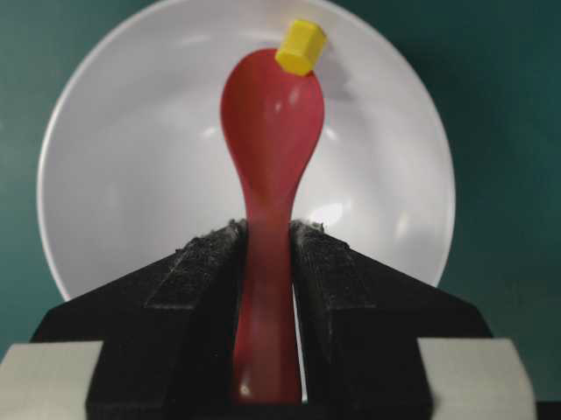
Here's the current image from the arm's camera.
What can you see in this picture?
Your black gripper is holding a red spoon over a white bowl, with a small yellow block at the spoon's tip.
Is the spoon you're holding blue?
No, it's red.
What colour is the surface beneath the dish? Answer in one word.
Green
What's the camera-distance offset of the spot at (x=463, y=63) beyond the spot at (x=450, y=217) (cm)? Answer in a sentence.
The distance from the camera to the spot at (x=463, y=63) exceeds that to the spot at (x=450, y=217) by 6.6 centimeters.
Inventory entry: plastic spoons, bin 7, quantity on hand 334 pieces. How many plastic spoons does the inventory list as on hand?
The inventory lists 334 pieces on hand.
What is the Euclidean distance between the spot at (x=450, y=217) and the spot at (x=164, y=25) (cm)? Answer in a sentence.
The estimated distance from the spot at (x=164, y=25) to the spot at (x=450, y=217) is 14.3 centimeters.
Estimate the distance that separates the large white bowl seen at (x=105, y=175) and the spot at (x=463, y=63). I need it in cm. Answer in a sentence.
A straight line from the large white bowl seen at (x=105, y=175) to the spot at (x=463, y=63) would be 18.1 centimeters long.
